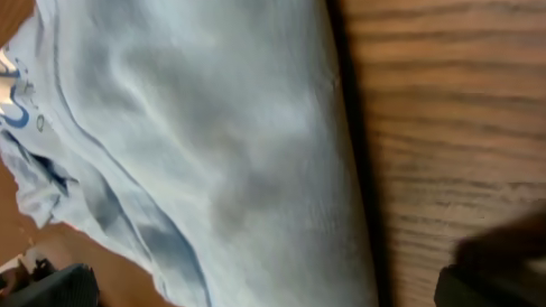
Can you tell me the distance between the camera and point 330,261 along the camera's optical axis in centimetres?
11.4

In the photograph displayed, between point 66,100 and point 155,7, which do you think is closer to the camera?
point 155,7

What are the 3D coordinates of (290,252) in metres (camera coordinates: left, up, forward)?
(-0.006, -0.032, 0.118)

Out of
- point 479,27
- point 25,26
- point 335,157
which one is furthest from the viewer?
point 25,26

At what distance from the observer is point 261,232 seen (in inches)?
4.74

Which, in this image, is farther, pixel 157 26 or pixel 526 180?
pixel 157 26

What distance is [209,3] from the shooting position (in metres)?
0.10

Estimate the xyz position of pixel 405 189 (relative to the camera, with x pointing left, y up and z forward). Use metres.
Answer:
(-0.036, -0.010, 0.100)

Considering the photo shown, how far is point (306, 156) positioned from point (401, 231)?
0.04 m

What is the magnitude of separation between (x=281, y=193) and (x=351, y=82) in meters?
0.04

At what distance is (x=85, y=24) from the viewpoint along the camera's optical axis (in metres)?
0.12

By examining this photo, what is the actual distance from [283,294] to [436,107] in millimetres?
81

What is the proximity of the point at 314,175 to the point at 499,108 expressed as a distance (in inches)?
1.89

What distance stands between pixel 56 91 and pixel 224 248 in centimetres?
9.5

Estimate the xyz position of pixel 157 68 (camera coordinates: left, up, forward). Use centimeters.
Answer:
(3.8, 2.8, 11.8)

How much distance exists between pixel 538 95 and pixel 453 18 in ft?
0.07

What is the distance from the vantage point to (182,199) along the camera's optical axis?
136 mm

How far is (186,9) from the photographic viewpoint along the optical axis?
10.3cm

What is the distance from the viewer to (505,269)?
0.09m

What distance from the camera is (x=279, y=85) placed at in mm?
98

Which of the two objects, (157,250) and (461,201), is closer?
(461,201)

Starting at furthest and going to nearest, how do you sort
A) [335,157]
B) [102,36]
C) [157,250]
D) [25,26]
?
[25,26], [157,250], [102,36], [335,157]

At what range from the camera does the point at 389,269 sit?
0.12 metres
